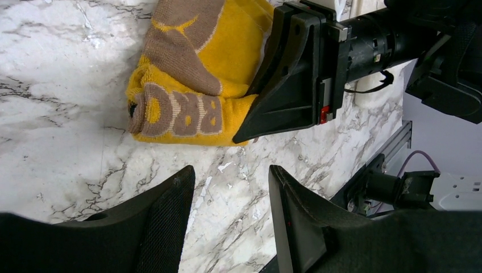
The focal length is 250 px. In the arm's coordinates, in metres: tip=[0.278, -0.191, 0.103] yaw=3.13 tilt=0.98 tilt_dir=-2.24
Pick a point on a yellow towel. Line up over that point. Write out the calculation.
Yellow towel: pixel (193, 75)
Where the gripper would land: (161, 147)
Gap right in the image ~ 0.016 m
Gap up in the image ~ 0.062 m
Image right, in the arm's axes = (cos(yaw), sin(yaw)) = (cos(3.13), sin(3.13)) = (-1.000, 0.012)
Image up, in the arm's axes = (-sin(yaw), cos(yaw)) = (-0.012, -1.000)
Move = gap right * image right + gap up * image up = 0.016 * (-1.000, 0.012) + 0.062 * (-0.012, -1.000) = (-0.017, -0.062) m
Goal = tip + move = (0.278, -0.191) + (-0.017, -0.062) = (0.261, -0.253) m
Distance to move = sqrt((-0.017)**2 + (-0.062)**2) = 0.064 m
Lined up already (within 0.02 m)? 0.064 >= 0.02, so no
